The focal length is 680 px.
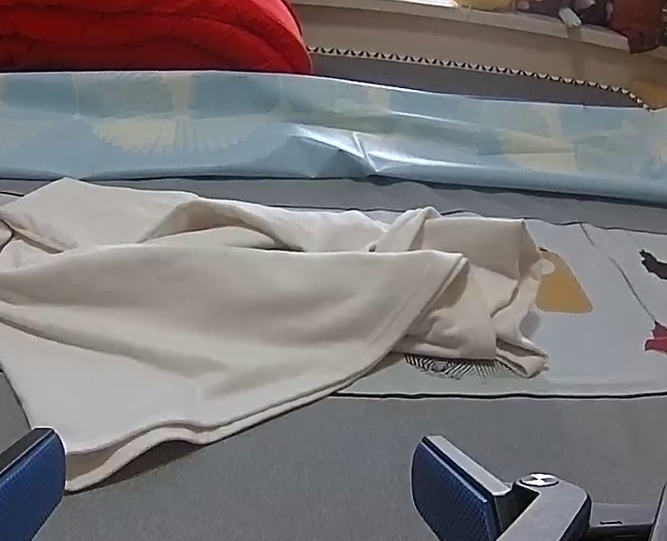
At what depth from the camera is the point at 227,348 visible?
0.52 meters

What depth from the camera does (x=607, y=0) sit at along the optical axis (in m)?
1.52

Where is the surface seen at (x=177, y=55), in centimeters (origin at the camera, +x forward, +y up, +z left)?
(94.8, 31.6, 22.2)

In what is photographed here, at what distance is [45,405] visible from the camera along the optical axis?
1.434 feet

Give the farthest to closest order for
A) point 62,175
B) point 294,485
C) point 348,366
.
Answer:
1. point 62,175
2. point 348,366
3. point 294,485

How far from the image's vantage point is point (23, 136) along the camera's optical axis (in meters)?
0.84

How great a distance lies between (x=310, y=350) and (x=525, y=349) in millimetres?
180

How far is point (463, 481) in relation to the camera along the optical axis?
0.371 feet

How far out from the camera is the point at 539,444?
1.516 ft

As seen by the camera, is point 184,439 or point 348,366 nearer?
point 184,439

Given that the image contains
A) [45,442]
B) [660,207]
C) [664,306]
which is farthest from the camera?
[660,207]

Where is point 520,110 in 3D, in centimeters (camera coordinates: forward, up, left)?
(107.6, 26.1, -31.3)

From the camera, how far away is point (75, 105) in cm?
91.3

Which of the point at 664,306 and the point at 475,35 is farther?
the point at 475,35

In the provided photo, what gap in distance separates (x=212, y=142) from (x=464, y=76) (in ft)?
2.41

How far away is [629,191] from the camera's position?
90.4 cm

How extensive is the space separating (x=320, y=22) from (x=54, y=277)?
1.09 m

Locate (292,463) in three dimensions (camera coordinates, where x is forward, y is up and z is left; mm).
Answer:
(426, -124, 25)

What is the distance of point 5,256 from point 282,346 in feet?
0.97

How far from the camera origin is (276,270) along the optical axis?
547mm

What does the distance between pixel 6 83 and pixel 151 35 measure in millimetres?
233

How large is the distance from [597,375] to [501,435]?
0.13 metres
